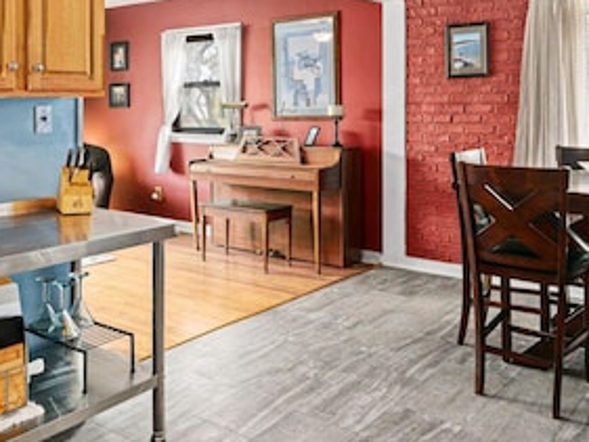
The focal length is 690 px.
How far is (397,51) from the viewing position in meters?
5.48

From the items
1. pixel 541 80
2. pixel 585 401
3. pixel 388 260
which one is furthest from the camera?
pixel 388 260

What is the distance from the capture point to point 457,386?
10.9 feet

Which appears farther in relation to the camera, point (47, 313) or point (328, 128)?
point (328, 128)

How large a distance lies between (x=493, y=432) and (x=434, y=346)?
3.17 ft

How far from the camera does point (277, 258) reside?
19.3ft

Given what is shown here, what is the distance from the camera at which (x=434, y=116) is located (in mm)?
5385

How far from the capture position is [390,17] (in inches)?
215

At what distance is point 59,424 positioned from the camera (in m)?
2.24

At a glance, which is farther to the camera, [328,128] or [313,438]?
[328,128]

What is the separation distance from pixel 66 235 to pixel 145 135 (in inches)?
203

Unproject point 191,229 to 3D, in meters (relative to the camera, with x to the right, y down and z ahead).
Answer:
(-1.05, 0.07, 6.89)

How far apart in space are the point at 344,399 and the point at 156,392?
93cm

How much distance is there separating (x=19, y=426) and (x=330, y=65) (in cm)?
433

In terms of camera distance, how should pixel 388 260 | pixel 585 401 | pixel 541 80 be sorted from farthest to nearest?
pixel 388 260
pixel 541 80
pixel 585 401

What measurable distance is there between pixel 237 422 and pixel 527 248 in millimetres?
1504

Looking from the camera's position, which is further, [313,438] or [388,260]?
[388,260]

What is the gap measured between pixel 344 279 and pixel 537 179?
2.54m

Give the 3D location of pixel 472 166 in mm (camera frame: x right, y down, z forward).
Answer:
(781, -250, 3108)

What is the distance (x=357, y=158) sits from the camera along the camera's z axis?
18.9 feet

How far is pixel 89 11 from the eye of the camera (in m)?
2.57

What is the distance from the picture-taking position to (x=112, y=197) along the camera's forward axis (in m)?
7.44

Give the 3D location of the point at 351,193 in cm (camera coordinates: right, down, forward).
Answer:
(46, -24, 575)
